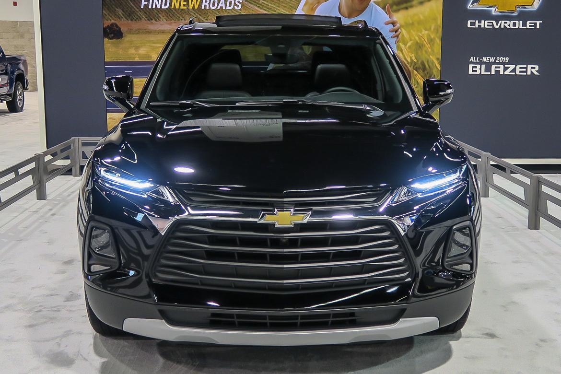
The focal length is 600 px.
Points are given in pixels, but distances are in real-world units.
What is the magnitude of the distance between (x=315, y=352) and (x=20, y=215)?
368 centimetres

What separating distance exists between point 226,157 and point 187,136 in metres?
0.26

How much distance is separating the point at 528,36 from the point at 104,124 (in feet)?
18.2

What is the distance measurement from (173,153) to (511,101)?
21.8 ft

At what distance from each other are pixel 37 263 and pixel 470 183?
2.98m

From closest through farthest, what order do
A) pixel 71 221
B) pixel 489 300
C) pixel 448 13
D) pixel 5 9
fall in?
pixel 489 300 < pixel 71 221 < pixel 448 13 < pixel 5 9

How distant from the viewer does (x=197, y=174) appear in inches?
84.7

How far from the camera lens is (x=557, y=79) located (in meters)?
7.82

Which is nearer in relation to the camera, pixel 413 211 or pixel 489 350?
pixel 413 211

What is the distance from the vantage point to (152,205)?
2129 mm

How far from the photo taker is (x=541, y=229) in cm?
502

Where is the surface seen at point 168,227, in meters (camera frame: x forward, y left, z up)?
(2.09, 0.39, -0.14)

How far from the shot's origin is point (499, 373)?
2598 mm

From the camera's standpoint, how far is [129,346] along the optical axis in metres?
2.81

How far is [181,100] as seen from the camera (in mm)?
3209

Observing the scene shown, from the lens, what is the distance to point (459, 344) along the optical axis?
9.44ft

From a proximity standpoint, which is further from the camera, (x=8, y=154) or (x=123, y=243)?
(x=8, y=154)

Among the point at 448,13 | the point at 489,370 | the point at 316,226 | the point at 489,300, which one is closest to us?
the point at 316,226

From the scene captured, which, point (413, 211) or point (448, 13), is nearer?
point (413, 211)

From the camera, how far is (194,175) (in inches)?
84.5

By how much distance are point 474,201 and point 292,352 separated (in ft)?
3.49

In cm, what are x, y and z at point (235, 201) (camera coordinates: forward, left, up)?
(209, 16, -5)

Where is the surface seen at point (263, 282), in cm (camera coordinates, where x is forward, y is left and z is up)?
(212, 6, -34)
